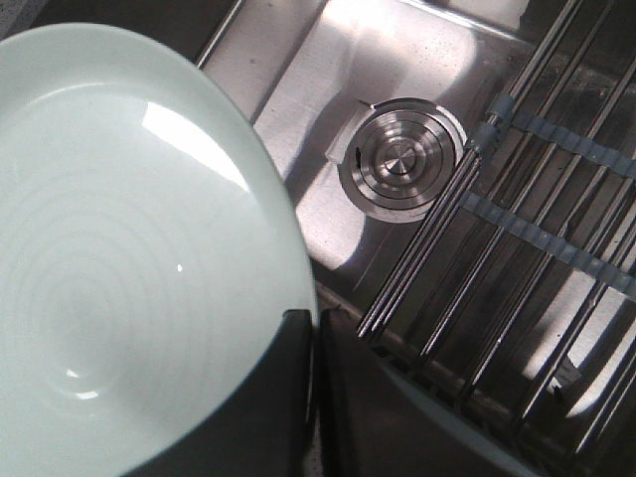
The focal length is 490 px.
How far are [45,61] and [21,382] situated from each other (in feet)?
0.343

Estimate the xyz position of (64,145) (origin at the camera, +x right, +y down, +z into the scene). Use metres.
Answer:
(-0.085, -0.026, 0.166)

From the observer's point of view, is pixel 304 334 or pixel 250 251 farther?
pixel 250 251

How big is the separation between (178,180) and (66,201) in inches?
1.72

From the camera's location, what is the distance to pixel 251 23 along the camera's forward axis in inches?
23.39

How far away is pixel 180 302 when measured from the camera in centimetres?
15.0

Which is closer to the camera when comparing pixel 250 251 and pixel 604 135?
pixel 250 251

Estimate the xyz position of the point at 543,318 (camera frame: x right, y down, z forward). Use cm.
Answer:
(19.8, 8.5, 43.5)

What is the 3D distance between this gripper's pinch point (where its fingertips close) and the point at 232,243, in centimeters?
4.3

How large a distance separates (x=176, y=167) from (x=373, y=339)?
197mm

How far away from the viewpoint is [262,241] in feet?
0.466

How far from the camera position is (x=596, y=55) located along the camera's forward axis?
0.467 meters

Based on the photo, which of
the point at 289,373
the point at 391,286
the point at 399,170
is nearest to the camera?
the point at 289,373

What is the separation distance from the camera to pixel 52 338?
0.163 metres

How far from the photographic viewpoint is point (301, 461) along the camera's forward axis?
0.062 metres

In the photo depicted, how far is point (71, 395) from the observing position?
158 millimetres

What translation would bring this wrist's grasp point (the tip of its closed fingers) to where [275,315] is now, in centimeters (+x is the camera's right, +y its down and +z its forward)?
(-1.2, -0.4, 1.8)

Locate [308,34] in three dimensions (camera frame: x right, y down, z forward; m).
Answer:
(-0.011, -0.217, 0.569)

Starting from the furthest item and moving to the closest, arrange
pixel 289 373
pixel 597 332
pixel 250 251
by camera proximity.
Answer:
pixel 597 332 > pixel 250 251 > pixel 289 373

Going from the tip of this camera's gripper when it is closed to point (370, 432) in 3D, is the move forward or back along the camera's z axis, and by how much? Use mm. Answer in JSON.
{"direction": "back", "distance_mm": 52}

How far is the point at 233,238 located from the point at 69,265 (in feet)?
0.200

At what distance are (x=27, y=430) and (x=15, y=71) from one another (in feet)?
0.381

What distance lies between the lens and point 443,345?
45.3 centimetres

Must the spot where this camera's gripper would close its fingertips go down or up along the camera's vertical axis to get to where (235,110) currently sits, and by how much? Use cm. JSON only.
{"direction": "up", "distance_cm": 6.2}

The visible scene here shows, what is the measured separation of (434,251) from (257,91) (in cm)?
27.4

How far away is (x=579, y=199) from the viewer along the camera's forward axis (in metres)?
0.386

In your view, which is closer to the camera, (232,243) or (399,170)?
(232,243)
